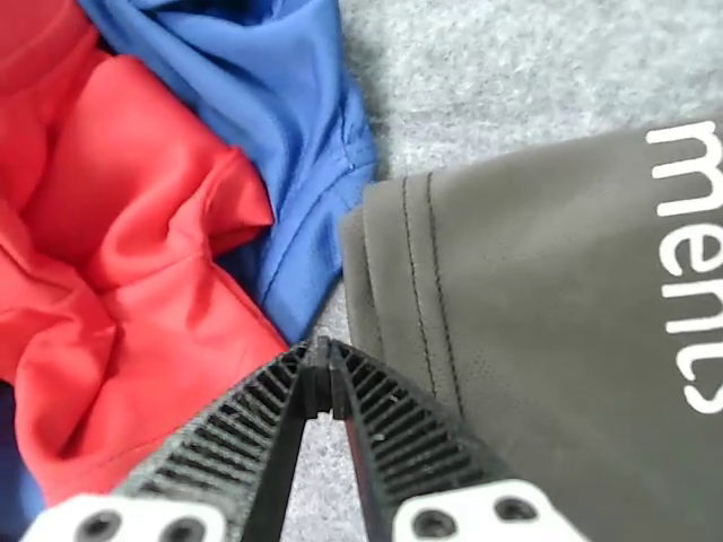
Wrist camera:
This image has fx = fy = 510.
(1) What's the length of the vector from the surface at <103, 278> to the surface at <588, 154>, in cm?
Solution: 13 cm
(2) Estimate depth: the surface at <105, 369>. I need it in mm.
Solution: 154 mm
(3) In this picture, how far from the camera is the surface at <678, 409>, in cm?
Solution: 12 cm
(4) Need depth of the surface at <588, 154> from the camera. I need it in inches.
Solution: 5 in
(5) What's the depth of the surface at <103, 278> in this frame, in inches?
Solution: 5 in
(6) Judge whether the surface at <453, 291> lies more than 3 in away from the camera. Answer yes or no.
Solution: yes
